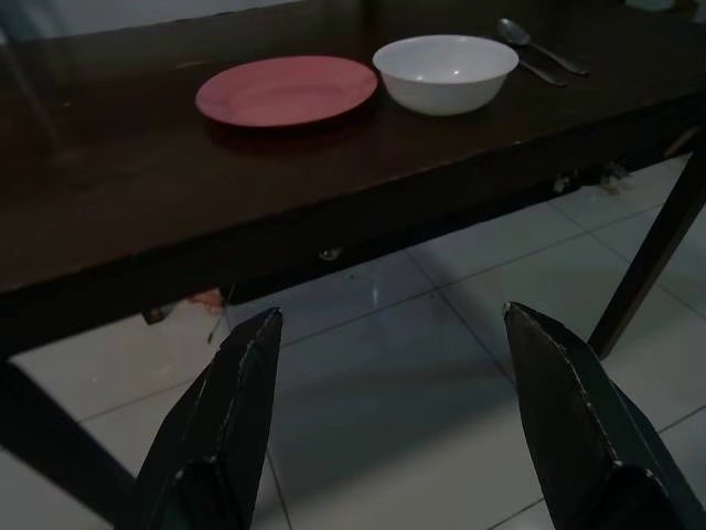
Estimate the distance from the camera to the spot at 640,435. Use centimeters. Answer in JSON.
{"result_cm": 7}
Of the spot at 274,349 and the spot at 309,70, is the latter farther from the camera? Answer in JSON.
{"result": true}
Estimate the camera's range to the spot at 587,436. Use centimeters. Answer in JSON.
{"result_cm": 7}
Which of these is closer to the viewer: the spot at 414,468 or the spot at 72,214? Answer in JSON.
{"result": "spot at 72,214"}
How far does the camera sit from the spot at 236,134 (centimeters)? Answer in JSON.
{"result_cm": 48}
